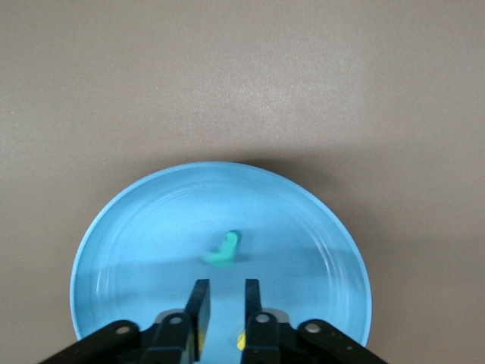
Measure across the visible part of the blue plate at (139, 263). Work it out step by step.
Real span ≈ 18.2 cm
Opposite edges: (74, 263), (363, 263)
Apparent span = 363 − 74 = 289 px
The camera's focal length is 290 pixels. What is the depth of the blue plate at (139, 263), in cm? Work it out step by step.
Distance from the camera = focal length × real span / apparent span = 290 × 18.2 / 289 = 18.3 cm
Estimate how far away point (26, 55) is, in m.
0.190
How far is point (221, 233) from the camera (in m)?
0.198
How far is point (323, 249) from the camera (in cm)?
19.0
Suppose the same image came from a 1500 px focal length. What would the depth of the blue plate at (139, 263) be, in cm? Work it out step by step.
Distance from the camera = focal length × real span / apparent span = 1500 × 18.2 / 289 = 94.5 cm
